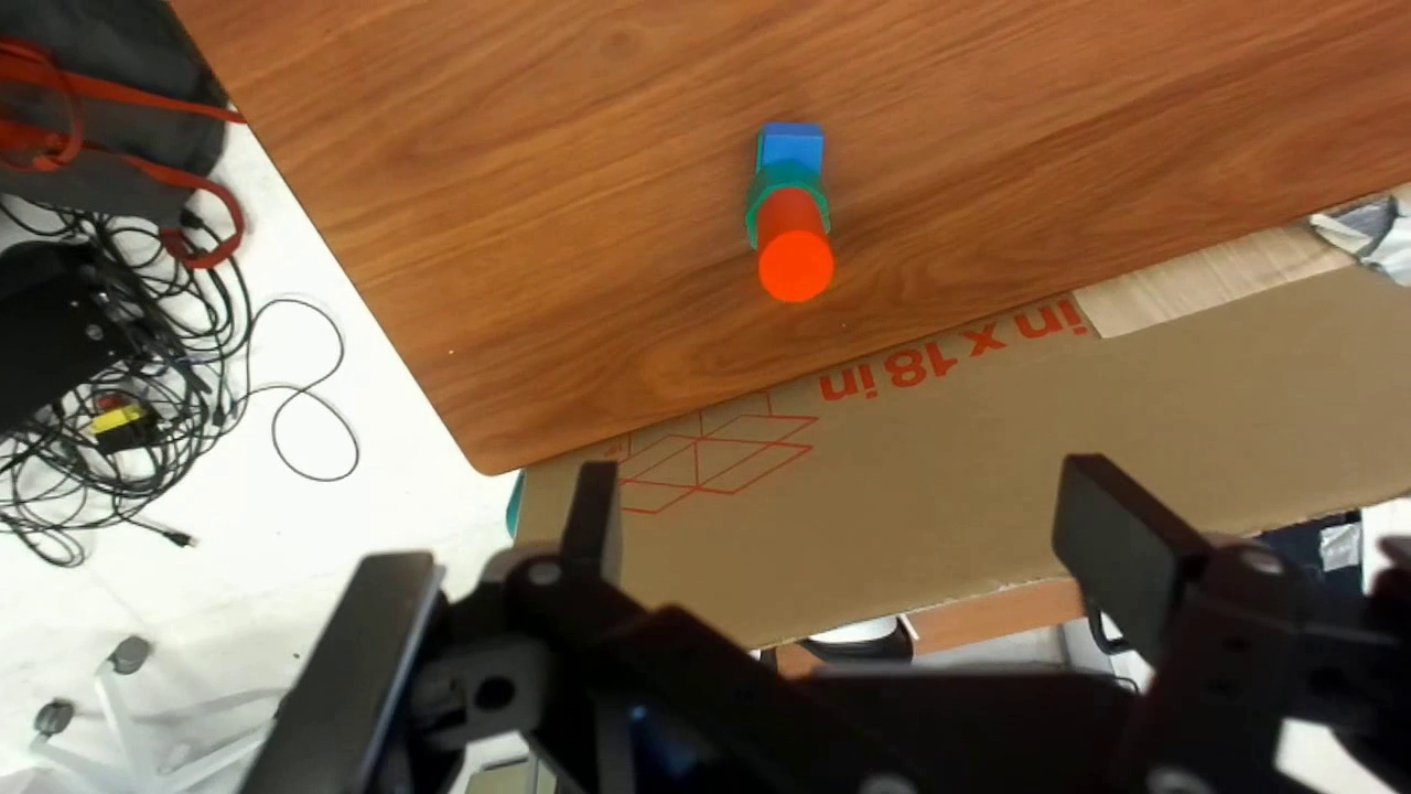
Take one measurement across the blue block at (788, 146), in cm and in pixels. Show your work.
Real span ≈ 3.2 cm
Opposite edges: (757, 145), (822, 149)
Span in pixels = √((822 − 757)² + (149 − 145)²) = 65 px
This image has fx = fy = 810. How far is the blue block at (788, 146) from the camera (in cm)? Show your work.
Depth = focal length × real span ÷ span in pixels = 810 × 3.2 ÷ 65 = 39.9 cm
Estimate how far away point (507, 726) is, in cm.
11.6
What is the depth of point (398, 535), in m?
1.59
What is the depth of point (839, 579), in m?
0.42
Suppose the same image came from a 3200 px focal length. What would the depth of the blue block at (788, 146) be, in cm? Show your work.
Depth = focal length × real span ÷ span in pixels = 3200 × 3.2 ÷ 65 = 157.5 cm
